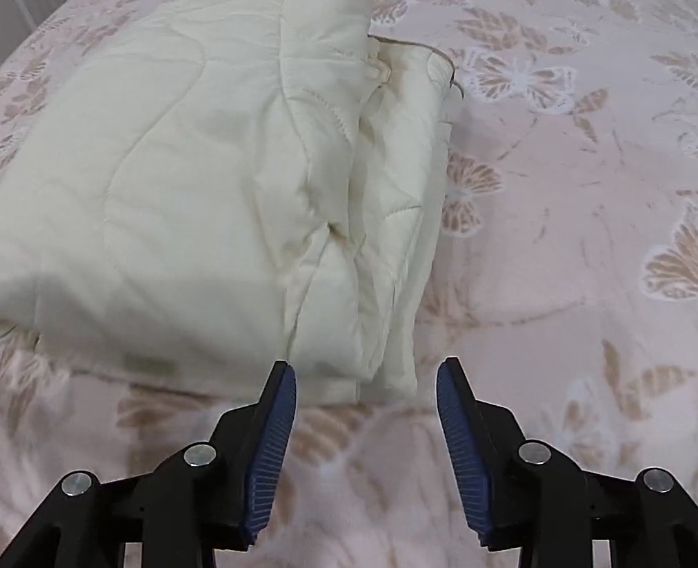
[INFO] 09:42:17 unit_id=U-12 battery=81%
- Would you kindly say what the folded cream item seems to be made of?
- It seems to be made of soft, quilted fabric.
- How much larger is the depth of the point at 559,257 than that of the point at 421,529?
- 59 mm
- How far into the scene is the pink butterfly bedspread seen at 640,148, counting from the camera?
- 278 mm
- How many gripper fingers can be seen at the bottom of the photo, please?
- Two fingers
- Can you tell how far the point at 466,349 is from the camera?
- 217 mm
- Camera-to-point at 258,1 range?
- 190 mm
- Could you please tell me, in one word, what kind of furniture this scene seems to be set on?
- Bed
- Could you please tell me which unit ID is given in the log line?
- Unit ID U-12
